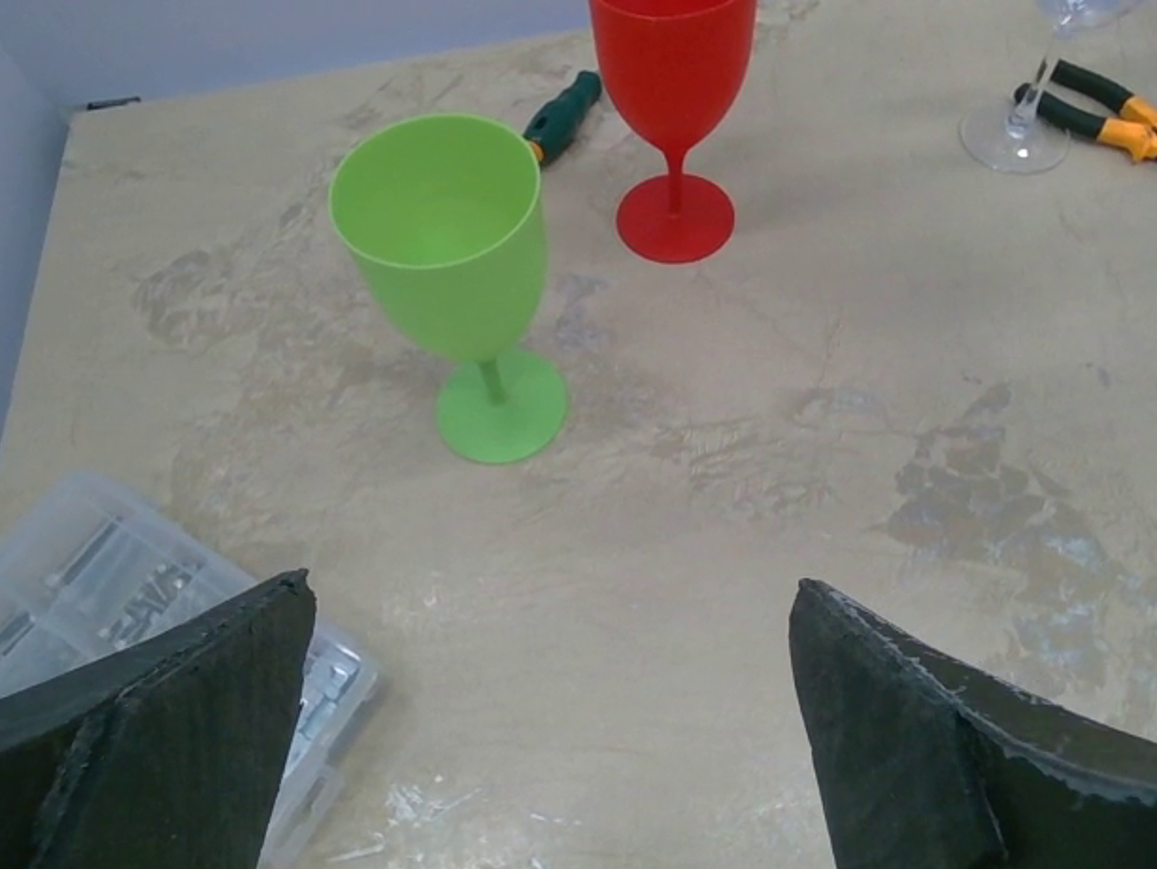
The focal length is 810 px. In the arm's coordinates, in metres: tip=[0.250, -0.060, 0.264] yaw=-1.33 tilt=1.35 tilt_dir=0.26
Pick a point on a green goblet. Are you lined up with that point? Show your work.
Green goblet: at (435, 208)
Spot straight below the gripper: (621, 779)
Offset right in the image ≈ -0.074 m
Offset up in the image ≈ 0.224 m
Image right, in the arm's axes = (cos(yaw), sin(yaw)) = (cos(-1.33), sin(-1.33)) = (0.238, -0.971)
Image up, in the arm's axes = (-sin(yaw), cos(yaw)) = (0.971, 0.238)
Move = offset right × image right + offset up × image up = -0.074 × (0.238, -0.971) + 0.224 × (0.971, 0.238) = (0.200, 0.125) m
Target = tip + move = (0.250, -0.060) + (0.200, 0.125) = (0.450, 0.065) m
Distance to move = √(0.200² + 0.125²) = 0.236 m
Lined up (within 0.02 m)? 0.236 ≥ 0.02, so no
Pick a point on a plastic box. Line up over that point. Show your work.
Plastic box: at (97, 575)
Spot straight below the gripper: (621, 779)
Offset right in the image ≈ -0.267 m
Offset up in the image ≈ 0.096 m
Image right, in the arm's axes = (cos(yaw), sin(yaw)) = (cos(-1.33), sin(-1.33)) = (0.238, -0.971)
Image up, in the arm's axes = (-sin(yaw), cos(yaw)) = (0.971, 0.238)
Move = offset right × image right + offset up × image up = -0.267 × (0.238, -0.971) + 0.096 × (0.971, 0.238) = (0.030, 0.282) m
Target = tip + move = (0.250, -0.060) + (0.030, 0.282) = (0.280, 0.222) m
Distance to move = √(0.030² + 0.282²) = 0.284 m
Already lined up (within 0.02 m)? 0.284 ≥ 0.02, so no
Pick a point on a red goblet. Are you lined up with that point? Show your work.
Red goblet: at (669, 42)
Spot straight below the gripper: (621, 779)
Offset right in the image ≈ 0.033 m
Offset up in the image ≈ 0.289 m
Image right, in the arm's axes = (cos(yaw), sin(yaw)) = (cos(-1.33), sin(-1.33)) = (0.238, -0.971)
Image up, in the arm's axes = (-sin(yaw), cos(yaw)) = (0.971, 0.238)
Move = offset right × image right + offset up × image up = 0.033 × (0.238, -0.971) + 0.289 × (0.971, 0.238) = (0.288, 0.037) m
Target = tip + move = (0.250, -0.060) + (0.288, 0.037) = (0.538, -0.023) m
Distance to move = √(0.288² + 0.037²) = 0.290 m
Lined up (within 0.02 m)? 0.290 ≥ 0.02, so no
